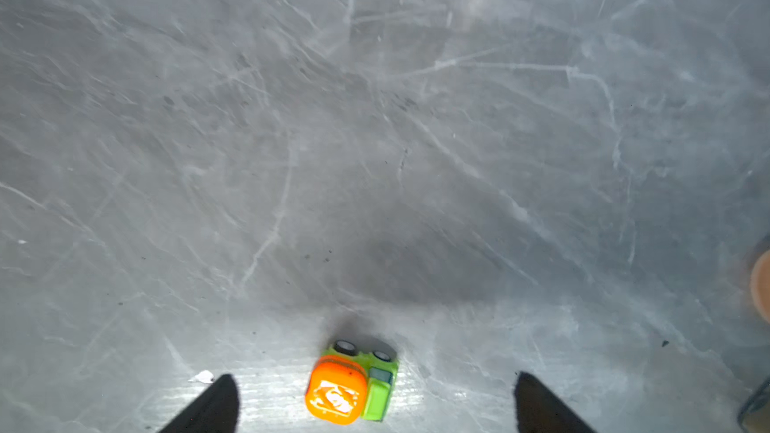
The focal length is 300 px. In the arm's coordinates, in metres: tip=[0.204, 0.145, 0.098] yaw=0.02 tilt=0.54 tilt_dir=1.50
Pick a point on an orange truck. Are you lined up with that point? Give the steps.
Orange truck: at (351, 392)
Going straight down, the gripper lands at: (369, 320)
Offset right in the picture ≈ -0.009 m
Offset up in the picture ≈ -0.025 m
Picture right, in the arm's axes = (cos(yaw), sin(yaw)) = (cos(0.02), sin(0.02)) = (1.000, 0.020)
Picture up, in the arm's axes = (-sin(yaw), cos(yaw)) = (-0.020, 1.000)
Move = offset right × picture right + offset up × picture up = -0.009 × (1.000, 0.020) + (-0.025) × (-0.020, 1.000) = (-0.008, -0.025) m
Goal = tip + move = (0.204, 0.145) + (-0.008, -0.025) = (0.196, 0.120) m
Distance to move = √((-0.008)² + (-0.025)²) = 0.026 m
Lined up (within 0.02 m)? 0.026 ≥ 0.02, so no
